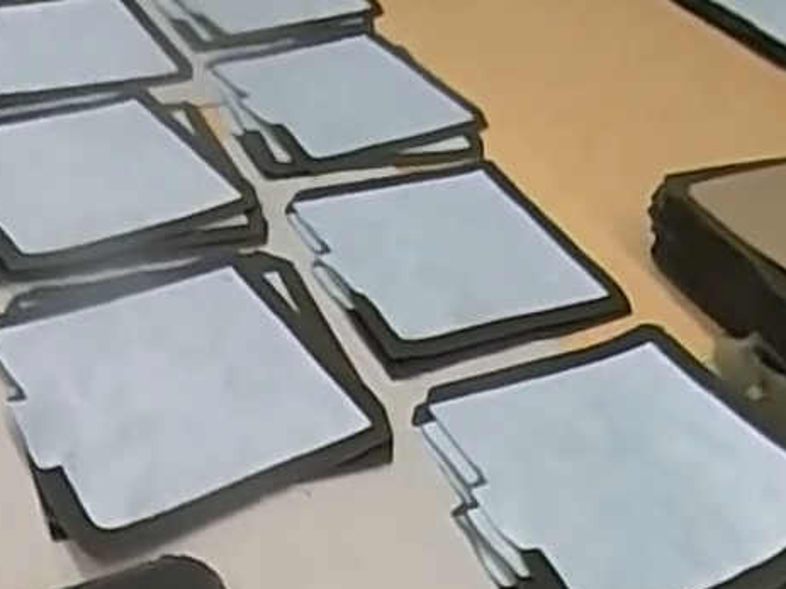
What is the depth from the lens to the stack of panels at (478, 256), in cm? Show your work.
Edges: (287, 206), (628, 311)
True size across the view ≈ 17.2 cm
Apparent size = √((628 − 287)² + (311 − 206)²) = 357 px
Focal length ≈ 1060 px
Depth = focal length × true size / apparent size = 1060 × 17.2 / 357 = 51.1 cm
